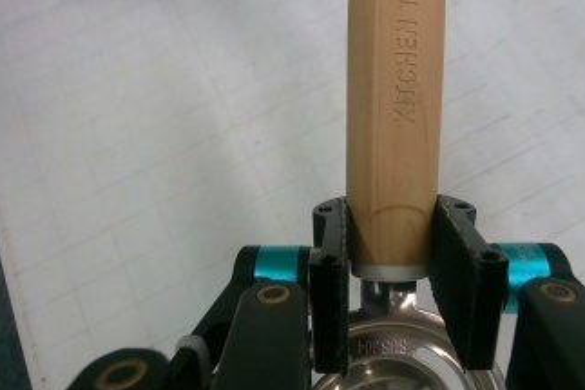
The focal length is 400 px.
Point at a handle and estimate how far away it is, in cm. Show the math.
Position in the image: (395, 24)
Edge pixels: (349, 139), (439, 140)
Apparent size = √((439 - 349)² + (140 - 139)²) = 90 px
True size ≈ 2.2 cm
Depth = focal length · true size / apparent size = 400 · 2.2 / 90 = 9.8 cm
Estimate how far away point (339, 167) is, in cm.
18.5
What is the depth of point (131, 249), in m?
0.178
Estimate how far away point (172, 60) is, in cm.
20.8
